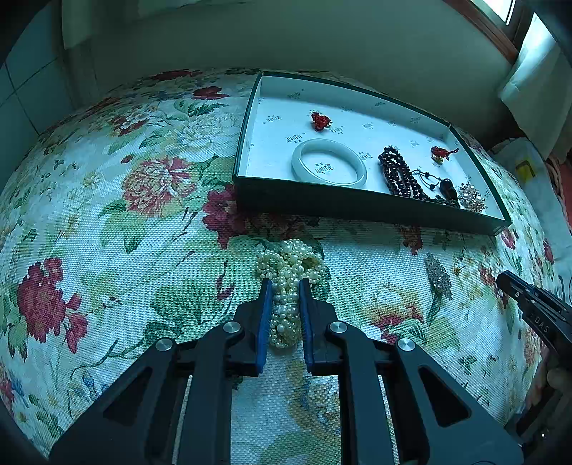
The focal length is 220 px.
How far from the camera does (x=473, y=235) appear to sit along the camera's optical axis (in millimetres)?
188

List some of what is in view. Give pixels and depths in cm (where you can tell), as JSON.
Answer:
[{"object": "pearl strand", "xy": [290, 275]}, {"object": "green tray", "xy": [358, 206], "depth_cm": 15.1}, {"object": "whole white bangle", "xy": [329, 167]}]

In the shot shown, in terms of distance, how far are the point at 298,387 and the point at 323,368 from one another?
0.184 ft

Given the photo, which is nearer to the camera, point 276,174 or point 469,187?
point 276,174

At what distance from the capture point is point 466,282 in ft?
0.50

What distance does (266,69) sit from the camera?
14.88 inches

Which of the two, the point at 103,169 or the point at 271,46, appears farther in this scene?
the point at 271,46

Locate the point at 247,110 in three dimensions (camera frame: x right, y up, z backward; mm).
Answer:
(-33, 105, -171)

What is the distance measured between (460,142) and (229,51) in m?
0.48

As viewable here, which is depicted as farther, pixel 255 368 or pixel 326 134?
pixel 326 134

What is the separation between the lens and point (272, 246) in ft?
0.48

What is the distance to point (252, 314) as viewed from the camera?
88 mm

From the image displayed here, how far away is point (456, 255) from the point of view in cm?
16.8

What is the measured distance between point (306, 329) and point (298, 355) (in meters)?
0.04

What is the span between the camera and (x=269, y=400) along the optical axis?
95 millimetres

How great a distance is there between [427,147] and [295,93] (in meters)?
0.21

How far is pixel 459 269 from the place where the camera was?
0.521ft

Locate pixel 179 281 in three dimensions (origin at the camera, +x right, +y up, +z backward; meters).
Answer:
(-0.066, -0.032, -0.123)
